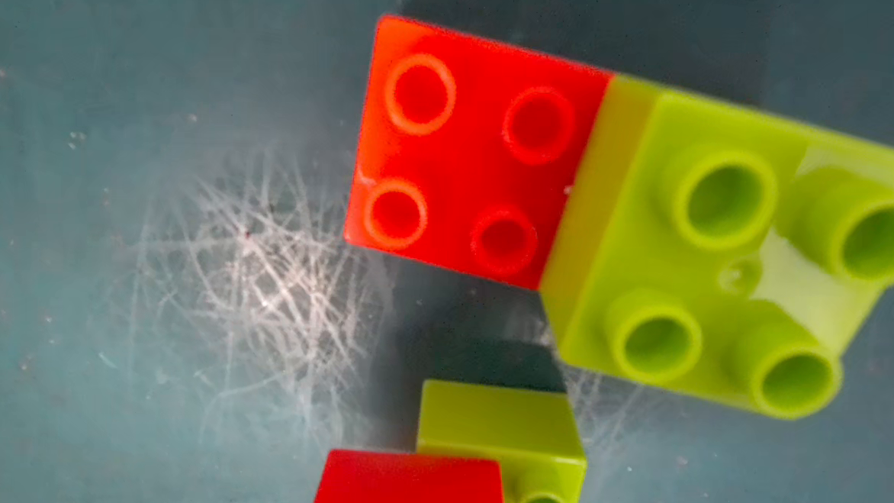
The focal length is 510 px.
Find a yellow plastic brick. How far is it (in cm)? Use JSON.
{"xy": [743, 228], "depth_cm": 5.4}
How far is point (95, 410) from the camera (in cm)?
12.7
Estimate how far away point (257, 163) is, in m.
0.099
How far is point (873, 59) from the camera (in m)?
0.082
